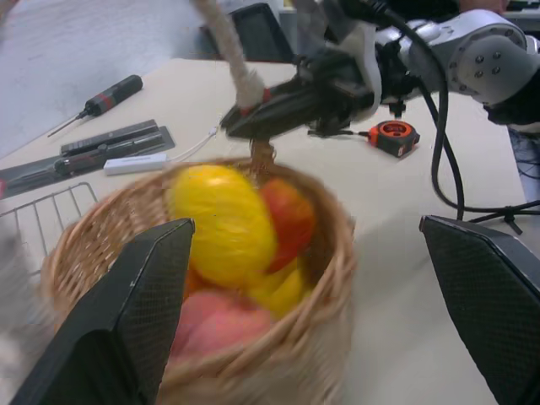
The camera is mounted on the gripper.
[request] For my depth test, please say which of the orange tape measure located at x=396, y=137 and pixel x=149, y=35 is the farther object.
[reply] pixel x=149, y=35
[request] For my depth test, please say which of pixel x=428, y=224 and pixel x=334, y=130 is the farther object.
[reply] pixel x=334, y=130
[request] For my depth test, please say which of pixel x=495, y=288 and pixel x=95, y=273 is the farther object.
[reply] pixel x=95, y=273
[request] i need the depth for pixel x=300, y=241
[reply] 23.7 centimetres
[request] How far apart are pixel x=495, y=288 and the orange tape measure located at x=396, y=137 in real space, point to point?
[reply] 43.0 centimetres
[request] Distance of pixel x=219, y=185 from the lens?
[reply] 21.3 centimetres
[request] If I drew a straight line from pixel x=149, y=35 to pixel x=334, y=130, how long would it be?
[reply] 73.5 centimetres
